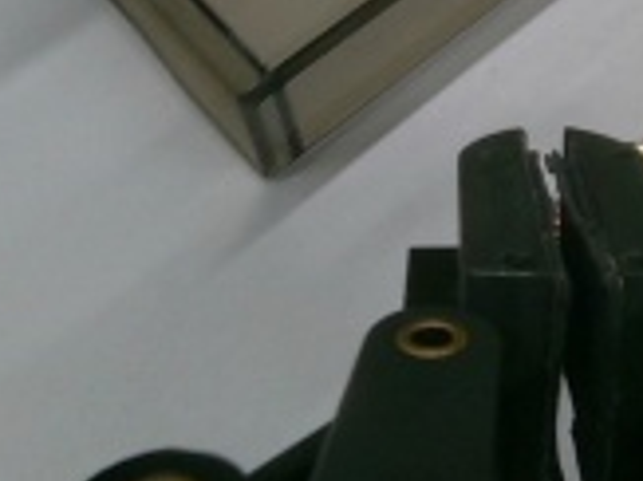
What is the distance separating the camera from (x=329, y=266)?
0.153 meters

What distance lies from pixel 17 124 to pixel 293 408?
77 millimetres

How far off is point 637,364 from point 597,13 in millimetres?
112

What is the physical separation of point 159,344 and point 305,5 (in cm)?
7.1

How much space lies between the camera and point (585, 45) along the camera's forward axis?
163mm

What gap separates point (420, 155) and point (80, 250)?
62 mm

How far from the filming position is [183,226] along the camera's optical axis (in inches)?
6.27

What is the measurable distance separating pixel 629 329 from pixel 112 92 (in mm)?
125

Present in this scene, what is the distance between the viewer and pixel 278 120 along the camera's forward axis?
14.2 cm

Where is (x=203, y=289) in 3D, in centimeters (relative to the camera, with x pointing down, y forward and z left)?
(0.8, 15.5, 2.0)

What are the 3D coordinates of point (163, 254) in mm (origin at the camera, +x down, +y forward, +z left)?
(2, 158, 27)

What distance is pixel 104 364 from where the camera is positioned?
15.2cm

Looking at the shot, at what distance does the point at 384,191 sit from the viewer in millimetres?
157

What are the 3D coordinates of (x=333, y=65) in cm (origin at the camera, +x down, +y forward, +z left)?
(-2.9, 14.0, -0.2)

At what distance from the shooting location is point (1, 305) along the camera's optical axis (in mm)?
158

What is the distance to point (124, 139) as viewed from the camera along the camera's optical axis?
0.167 m

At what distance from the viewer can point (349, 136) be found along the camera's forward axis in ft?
0.532

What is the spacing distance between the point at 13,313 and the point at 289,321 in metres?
0.047

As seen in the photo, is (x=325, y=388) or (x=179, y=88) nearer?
(x=325, y=388)
